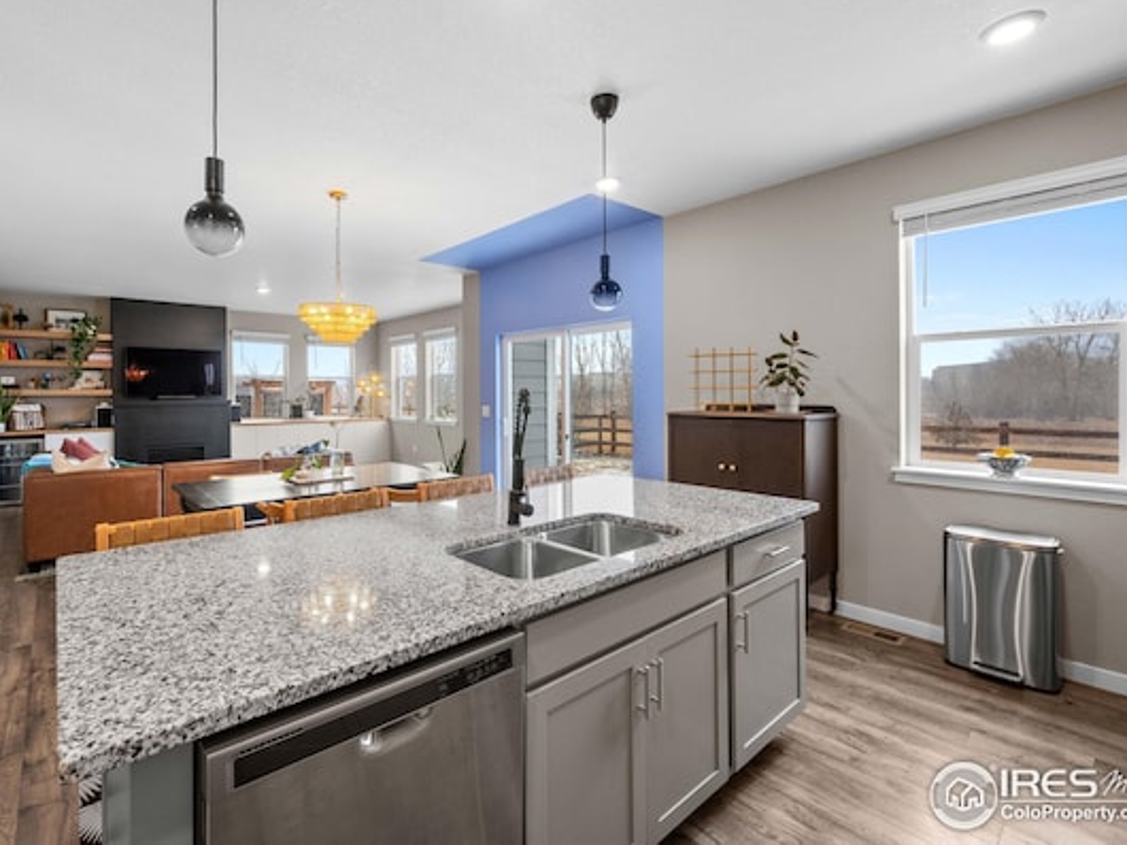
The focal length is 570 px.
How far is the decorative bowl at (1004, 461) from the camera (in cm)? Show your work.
Edges: (978, 457), (1028, 464)
True size: about 24.8 cm
Size in pixels = sqrt((1028 - 978)^2 + (464 - 457)^2) = 50 px
Distance from the camera = focal length * true size / size in pixels = 570 * 24.8 / 50 = 282.7 cm
